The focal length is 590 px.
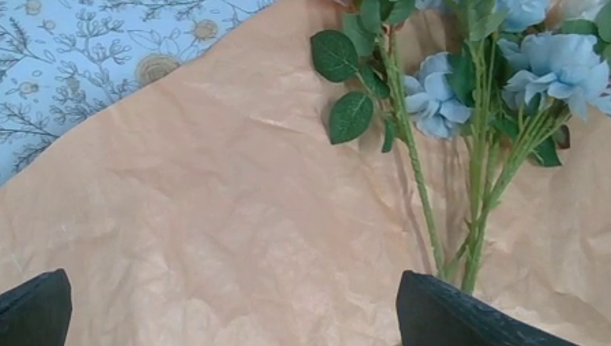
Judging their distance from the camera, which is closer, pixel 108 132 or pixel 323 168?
pixel 108 132

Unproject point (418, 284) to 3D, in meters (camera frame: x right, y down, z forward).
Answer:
(0.025, 0.025, 0.135)

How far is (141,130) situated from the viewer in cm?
39.5

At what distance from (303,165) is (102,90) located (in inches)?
6.13

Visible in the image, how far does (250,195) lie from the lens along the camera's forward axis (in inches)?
16.32

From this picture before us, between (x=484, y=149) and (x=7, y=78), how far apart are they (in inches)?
14.26

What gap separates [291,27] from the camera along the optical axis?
0.486 m

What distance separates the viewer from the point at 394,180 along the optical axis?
0.465m

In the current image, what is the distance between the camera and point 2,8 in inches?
16.13

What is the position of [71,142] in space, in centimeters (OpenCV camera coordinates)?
(-15.0, -2.0, 36.3)

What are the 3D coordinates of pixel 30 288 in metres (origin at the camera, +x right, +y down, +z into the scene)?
(-0.059, 0.025, 0.120)

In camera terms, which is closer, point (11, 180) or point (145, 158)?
point (11, 180)

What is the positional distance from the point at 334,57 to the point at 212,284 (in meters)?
0.199

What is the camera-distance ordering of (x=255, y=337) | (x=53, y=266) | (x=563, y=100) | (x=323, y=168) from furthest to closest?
(x=563, y=100)
(x=323, y=168)
(x=255, y=337)
(x=53, y=266)

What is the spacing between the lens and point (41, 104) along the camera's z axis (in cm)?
39.3

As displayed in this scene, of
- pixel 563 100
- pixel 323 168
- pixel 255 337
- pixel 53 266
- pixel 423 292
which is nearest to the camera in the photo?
pixel 423 292

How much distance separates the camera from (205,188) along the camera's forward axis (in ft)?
1.317

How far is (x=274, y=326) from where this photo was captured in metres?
0.385

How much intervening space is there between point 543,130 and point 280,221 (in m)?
0.233

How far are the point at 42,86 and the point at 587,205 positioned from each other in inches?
17.47

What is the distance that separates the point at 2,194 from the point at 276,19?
0.255 metres

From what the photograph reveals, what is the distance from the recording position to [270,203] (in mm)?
418

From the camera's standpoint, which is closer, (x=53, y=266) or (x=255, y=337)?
(x=53, y=266)
